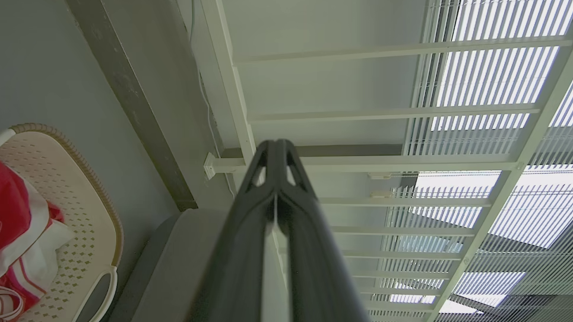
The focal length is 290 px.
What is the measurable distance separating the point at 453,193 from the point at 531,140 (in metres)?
0.374

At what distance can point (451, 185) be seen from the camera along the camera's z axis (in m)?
1.144

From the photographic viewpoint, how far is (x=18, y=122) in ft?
1.396

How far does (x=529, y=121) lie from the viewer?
0.824 meters

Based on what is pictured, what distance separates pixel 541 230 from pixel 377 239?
743 mm

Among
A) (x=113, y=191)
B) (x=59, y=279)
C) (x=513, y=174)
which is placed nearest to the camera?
(x=59, y=279)

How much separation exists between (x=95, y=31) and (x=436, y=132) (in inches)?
41.47

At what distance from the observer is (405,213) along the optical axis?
4.077 feet

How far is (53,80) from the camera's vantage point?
0.487 meters

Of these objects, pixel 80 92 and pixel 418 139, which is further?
pixel 418 139

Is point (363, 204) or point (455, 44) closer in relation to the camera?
point (455, 44)

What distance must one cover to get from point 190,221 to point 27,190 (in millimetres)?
397

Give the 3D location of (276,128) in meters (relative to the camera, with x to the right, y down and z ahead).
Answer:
(-0.042, -0.136, 1.218)

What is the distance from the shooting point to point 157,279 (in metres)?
0.634

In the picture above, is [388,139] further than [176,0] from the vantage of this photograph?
Yes

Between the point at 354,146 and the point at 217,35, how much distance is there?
779 mm

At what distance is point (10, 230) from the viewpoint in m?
0.358

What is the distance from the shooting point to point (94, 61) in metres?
0.581

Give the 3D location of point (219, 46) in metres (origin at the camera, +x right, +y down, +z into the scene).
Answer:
(-0.164, -0.285, 0.690)

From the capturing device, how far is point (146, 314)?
0.577m

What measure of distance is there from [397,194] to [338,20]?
2.287 ft

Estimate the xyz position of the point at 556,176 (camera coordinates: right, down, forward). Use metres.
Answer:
(1.047, 0.060, 1.172)

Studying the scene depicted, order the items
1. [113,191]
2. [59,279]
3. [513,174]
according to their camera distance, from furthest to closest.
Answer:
1. [513,174]
2. [113,191]
3. [59,279]
